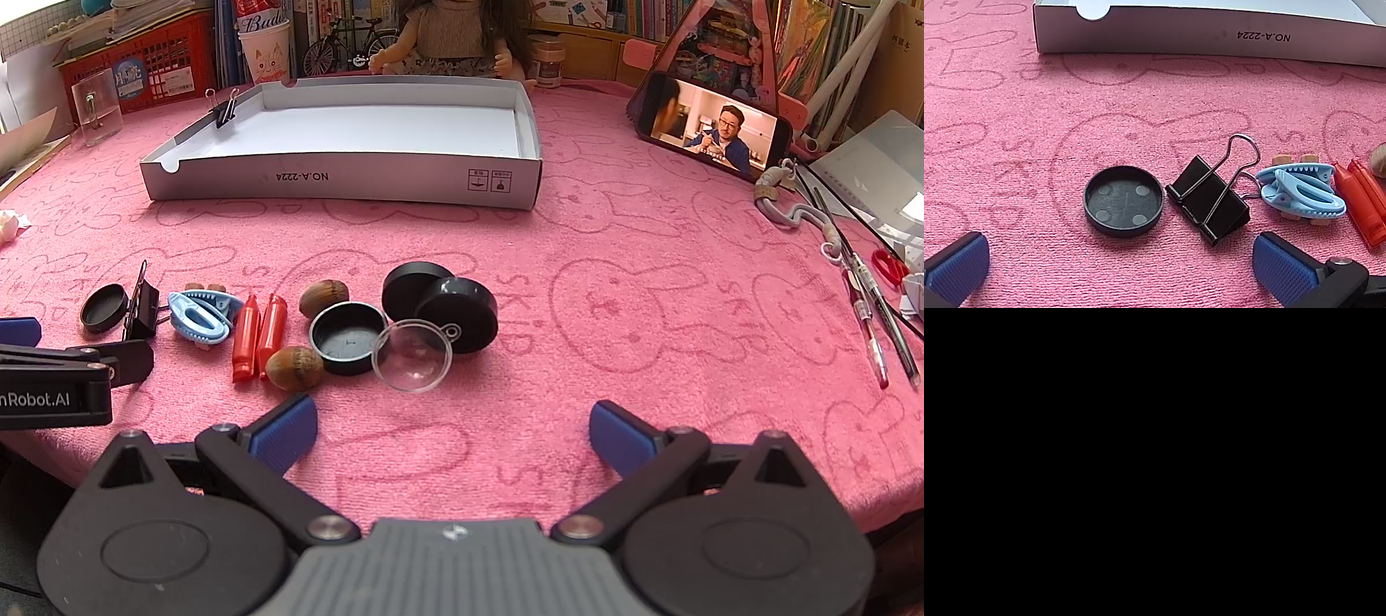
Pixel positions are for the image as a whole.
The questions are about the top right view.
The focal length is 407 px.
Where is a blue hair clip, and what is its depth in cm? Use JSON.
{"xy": [1303, 189], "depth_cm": 16.8}
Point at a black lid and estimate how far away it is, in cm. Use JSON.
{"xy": [1124, 201], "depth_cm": 17.3}
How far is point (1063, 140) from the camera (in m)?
0.206
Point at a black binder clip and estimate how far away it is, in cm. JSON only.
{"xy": [1208, 198], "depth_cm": 16.6}
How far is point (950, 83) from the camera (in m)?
0.244
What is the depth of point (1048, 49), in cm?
26.2
